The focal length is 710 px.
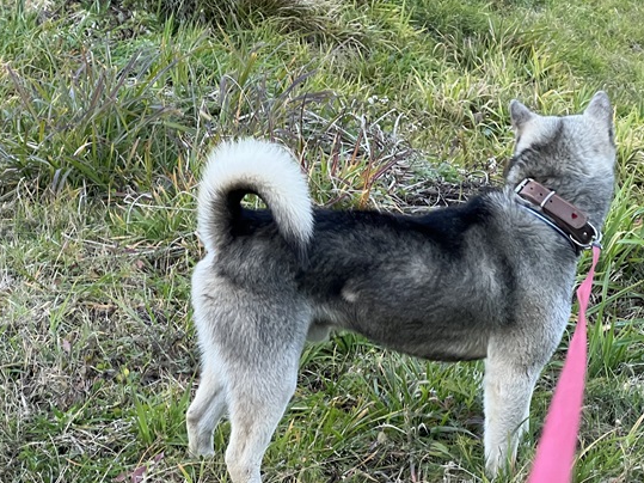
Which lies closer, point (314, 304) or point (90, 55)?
point (314, 304)

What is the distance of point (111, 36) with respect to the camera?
16.3 feet

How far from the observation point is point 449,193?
416 cm

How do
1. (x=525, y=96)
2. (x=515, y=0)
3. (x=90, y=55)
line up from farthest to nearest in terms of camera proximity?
(x=515, y=0) → (x=525, y=96) → (x=90, y=55)

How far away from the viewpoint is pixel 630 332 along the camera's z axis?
3.25 meters

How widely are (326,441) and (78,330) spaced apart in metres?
1.21

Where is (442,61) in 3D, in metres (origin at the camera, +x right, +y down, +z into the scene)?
(1.02, -1.51, 6.08)

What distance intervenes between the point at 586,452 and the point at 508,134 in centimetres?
295

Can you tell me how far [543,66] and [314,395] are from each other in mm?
4364

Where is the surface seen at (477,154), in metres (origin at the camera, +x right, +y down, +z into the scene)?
(1.04, -0.58, 4.79)

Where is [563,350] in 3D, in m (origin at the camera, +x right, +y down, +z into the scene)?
(1.15, 0.52, 3.35)

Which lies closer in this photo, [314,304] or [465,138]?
[314,304]

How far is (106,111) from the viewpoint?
12.8 feet

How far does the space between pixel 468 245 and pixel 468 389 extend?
0.76 meters

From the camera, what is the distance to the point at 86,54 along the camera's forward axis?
4.41m

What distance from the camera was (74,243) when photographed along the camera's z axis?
3.54 metres

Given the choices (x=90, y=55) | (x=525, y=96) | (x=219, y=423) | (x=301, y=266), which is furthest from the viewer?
(x=525, y=96)

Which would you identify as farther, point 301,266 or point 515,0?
point 515,0

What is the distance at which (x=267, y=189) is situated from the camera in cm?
221

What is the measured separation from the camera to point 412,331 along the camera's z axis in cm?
255

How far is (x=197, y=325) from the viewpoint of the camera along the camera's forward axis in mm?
2481

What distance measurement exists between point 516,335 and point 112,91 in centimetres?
256

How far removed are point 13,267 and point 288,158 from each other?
6.00ft
